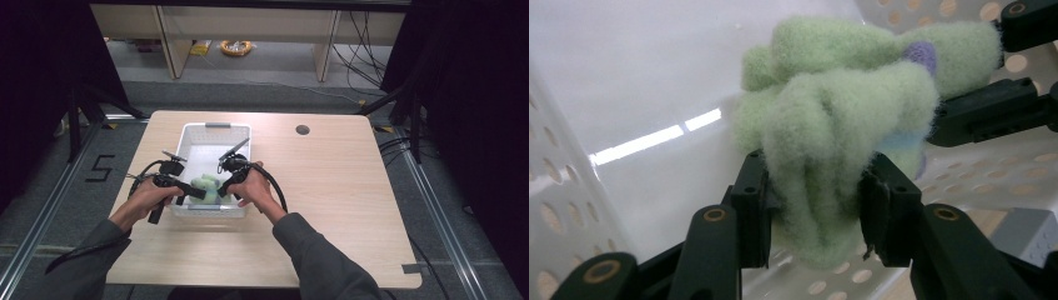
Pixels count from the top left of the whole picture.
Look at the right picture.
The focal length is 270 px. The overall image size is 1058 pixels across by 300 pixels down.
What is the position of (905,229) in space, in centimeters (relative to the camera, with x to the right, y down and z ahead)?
(2.8, 2.0, 6.9)

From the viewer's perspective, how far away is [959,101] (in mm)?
99

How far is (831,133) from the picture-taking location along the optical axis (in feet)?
0.246

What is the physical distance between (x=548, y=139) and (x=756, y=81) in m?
0.079

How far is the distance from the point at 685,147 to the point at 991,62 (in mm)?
137

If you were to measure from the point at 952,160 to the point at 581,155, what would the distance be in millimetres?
205

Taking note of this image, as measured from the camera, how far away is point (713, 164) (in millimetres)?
136

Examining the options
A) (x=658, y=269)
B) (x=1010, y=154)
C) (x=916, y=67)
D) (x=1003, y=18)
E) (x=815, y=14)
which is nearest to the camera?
(x=658, y=269)

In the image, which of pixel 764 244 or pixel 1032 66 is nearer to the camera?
pixel 764 244

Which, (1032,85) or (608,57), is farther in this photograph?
(608,57)

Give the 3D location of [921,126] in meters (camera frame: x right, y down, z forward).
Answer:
(0.041, -0.007, 0.086)

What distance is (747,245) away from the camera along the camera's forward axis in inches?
2.83

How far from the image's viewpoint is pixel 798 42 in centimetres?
8.6

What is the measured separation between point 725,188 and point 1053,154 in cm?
16.7

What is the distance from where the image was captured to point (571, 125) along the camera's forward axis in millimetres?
115

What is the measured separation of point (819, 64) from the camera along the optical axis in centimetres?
8.9

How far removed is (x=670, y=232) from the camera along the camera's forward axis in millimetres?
124
